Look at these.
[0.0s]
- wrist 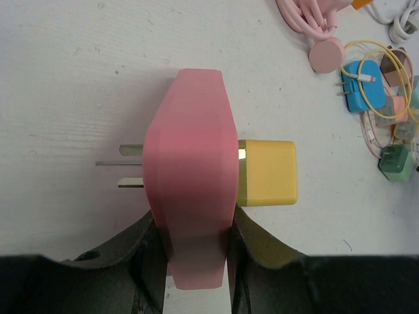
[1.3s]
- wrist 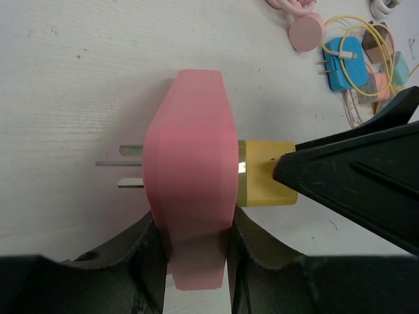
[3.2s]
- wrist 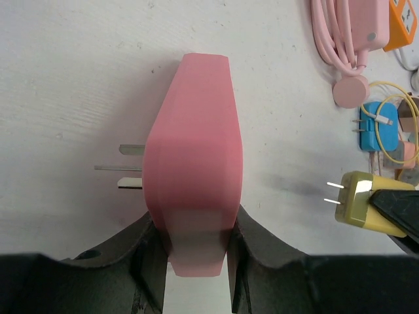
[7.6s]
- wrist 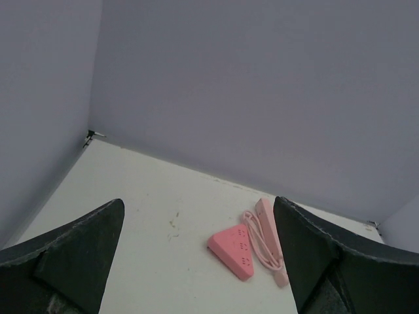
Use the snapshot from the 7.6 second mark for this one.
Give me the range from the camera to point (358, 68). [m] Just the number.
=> 0.672
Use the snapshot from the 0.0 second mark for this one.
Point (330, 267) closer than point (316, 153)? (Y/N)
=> Y
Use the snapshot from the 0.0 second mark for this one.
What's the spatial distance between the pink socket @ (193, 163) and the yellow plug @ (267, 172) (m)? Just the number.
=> 0.084
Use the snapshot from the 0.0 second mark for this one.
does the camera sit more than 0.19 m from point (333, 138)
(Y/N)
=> Y
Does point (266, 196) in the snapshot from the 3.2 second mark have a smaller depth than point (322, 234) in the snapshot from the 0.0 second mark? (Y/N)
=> Y
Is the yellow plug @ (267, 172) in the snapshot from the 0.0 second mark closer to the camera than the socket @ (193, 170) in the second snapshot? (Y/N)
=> N
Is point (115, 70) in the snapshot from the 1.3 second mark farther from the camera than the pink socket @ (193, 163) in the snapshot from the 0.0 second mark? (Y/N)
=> Y
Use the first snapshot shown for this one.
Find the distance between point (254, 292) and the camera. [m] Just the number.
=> 0.067
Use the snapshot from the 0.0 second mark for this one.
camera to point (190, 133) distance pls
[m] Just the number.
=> 0.081
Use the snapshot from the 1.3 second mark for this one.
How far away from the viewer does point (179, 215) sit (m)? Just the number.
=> 0.089
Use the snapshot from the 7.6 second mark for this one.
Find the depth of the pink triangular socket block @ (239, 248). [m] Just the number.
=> 0.647
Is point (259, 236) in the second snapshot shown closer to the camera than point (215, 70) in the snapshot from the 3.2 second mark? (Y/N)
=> Y
